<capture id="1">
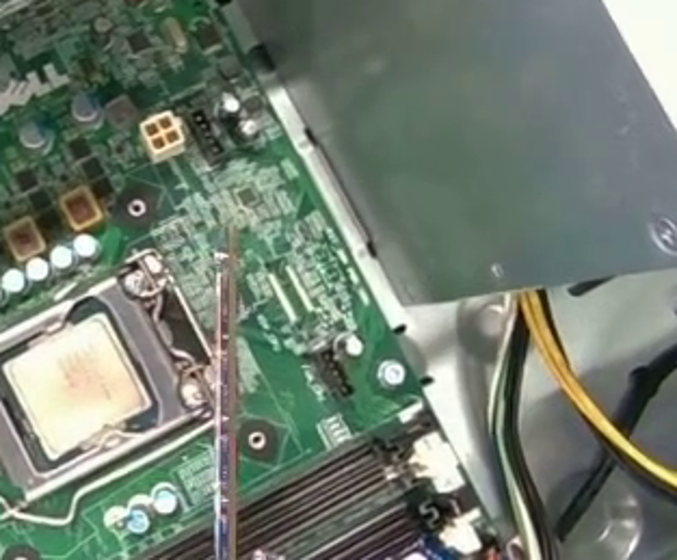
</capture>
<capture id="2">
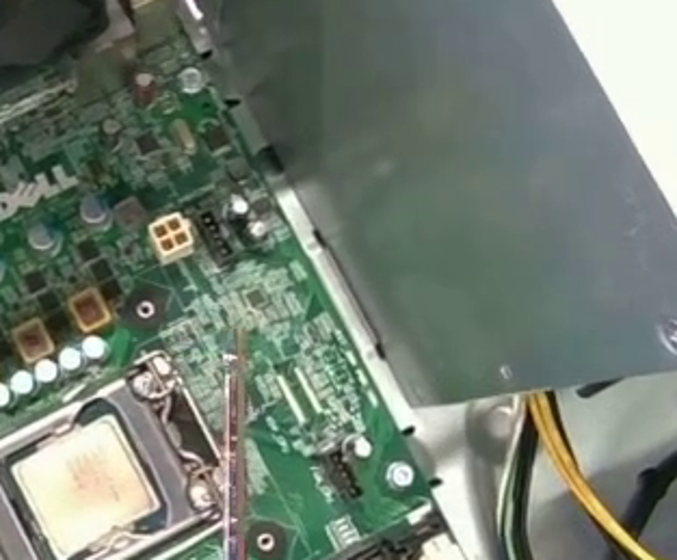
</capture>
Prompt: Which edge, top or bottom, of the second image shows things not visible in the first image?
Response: top

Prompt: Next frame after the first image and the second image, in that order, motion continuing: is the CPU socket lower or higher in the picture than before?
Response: lower

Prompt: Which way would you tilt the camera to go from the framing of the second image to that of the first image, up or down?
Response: down

